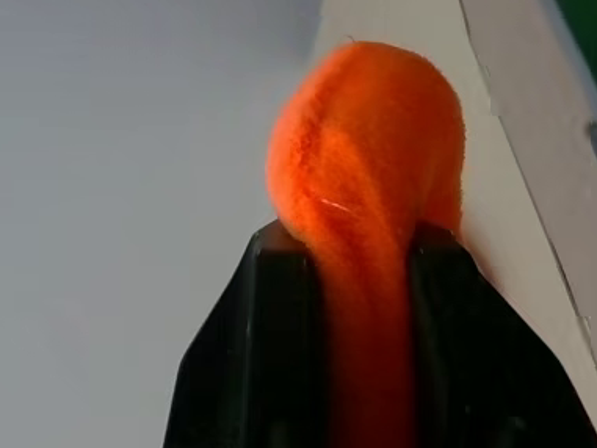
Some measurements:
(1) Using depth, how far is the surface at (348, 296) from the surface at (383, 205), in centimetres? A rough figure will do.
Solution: I'd say 1 centimetre.
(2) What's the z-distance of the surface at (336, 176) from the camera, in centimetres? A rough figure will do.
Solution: That's 8 centimetres.
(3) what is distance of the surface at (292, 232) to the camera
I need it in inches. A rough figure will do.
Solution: It's 3 inches away.
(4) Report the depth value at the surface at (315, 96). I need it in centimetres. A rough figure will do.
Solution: Around 8 centimetres.
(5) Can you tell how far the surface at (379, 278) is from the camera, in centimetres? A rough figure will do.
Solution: Looks like 7 centimetres.
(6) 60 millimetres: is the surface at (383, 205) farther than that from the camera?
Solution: Yes.
